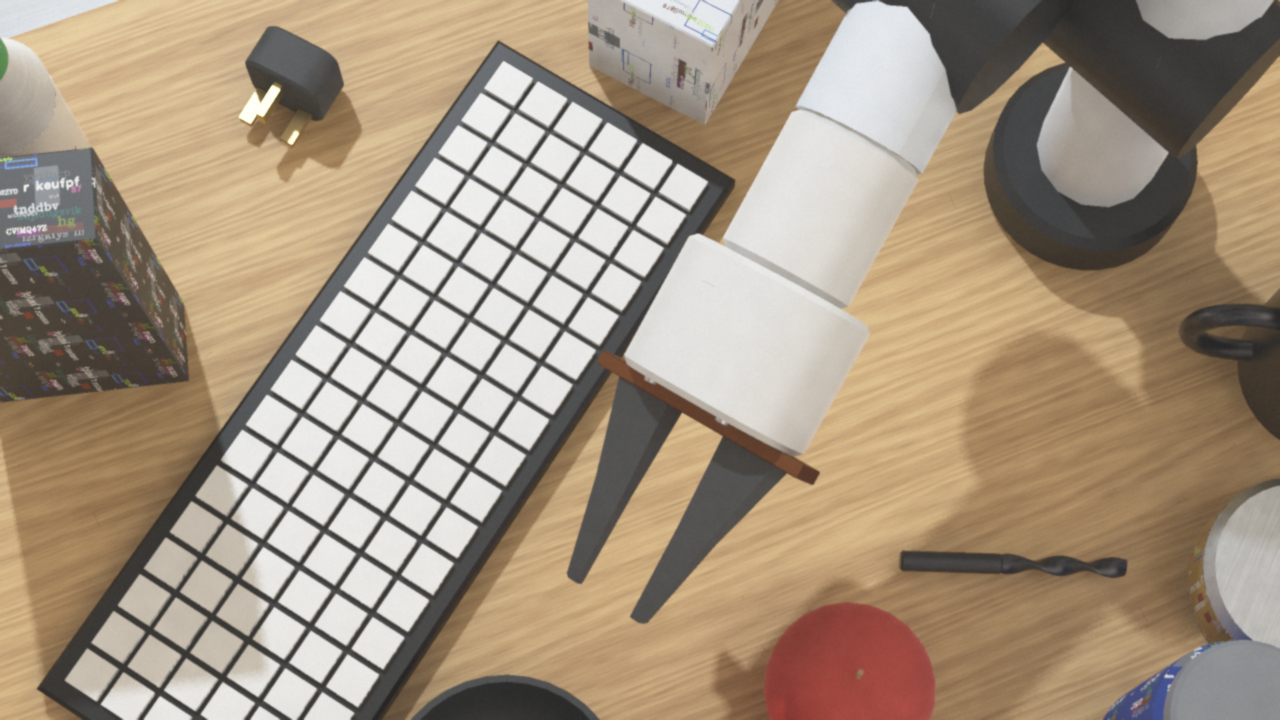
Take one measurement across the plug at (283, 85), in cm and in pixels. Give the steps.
Physical size ≈ 4.2 cm
Opposite edges: (246, 66), (328, 109)
Size in pixels = √((328 − 246)² + (109 − 66)²) = 93 px
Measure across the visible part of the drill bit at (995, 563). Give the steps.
Physical size ≈ 10.0 cm
Opposite edges: (899, 560), (1126, 568)
Size in pixels = √((1126 − 899)² + (568 − 560)²) = 227 px
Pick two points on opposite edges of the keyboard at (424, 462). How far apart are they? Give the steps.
Physical size ≈ 13.1 cm
Opposite edges: (274, 355), (511, 524)
Size in pixels = √((511 − 274)² + (524 − 355)²) = 291 px
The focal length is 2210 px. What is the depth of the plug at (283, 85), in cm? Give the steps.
Distance from the camera = focal length × physical size ÷ size in pixels = 2210 × 4.2 ÷ 93 = 99.8 cm
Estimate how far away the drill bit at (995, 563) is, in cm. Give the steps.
Distance from the camera = focal length × physical size ÷ size in pixels = 2210 × 10.0 ÷ 227 = 97.4 cm
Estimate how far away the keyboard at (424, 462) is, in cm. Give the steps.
Distance from the camera = focal length × physical size ÷ size in pixels = 2210 × 13.1 ÷ 291 = 99.5 cm
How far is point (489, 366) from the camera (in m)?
0.981
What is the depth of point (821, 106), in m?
0.817
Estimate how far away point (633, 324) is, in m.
0.988
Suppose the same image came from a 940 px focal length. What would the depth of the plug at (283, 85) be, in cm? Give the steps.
Distance from the camera = focal length × physical size ÷ size in pixels = 940 × 4.2 ÷ 93 = 42.5 cm
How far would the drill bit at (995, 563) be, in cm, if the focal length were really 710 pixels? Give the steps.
Distance from the camera = focal length × physical size ÷ size in pixels = 710 × 10.0 ÷ 227 = 31.3 cm
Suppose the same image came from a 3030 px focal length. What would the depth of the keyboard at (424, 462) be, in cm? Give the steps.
Distance from the camera = focal length × physical size ÷ size in pixels = 3030 × 13.1 ÷ 291 = 136.4 cm
